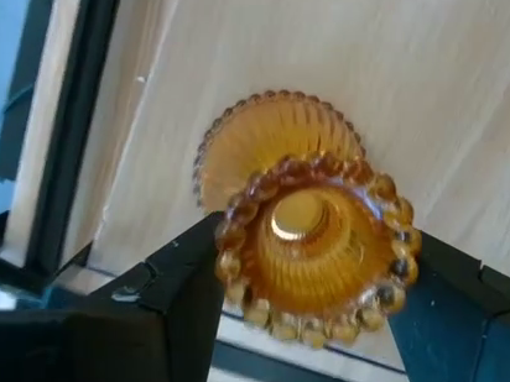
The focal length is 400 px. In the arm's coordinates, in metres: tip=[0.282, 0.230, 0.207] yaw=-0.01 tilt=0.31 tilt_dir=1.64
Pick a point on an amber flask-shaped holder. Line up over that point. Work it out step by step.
Amber flask-shaped holder: at (310, 251)
Where the gripper would land: (303, 238)
Error right in the image ≈ 0.000 m
Error up in the image ≈ 0.002 m
Image right, in the arm's axes = (cos(yaw), sin(yaw)) = (cos(-0.01), sin(-0.01)) = (1.000, -0.010)
Image up, in the arm's axes = (-sin(yaw), cos(yaw)) = (0.010, 1.000)
Move = error right · image right + error up · image up = 0.000 · (1.000, -0.010) + 0.002 · (0.010, 1.000) = (0.000, 0.002) m
Target = tip + move = (0.282, 0.230) + (0.000, 0.002) = (0.282, 0.232) m
Length of the move = √(0.000² + 0.002²) = 0.002 m
Lined up already (within 0.02 m)? 0.002 < 0.02, so yes
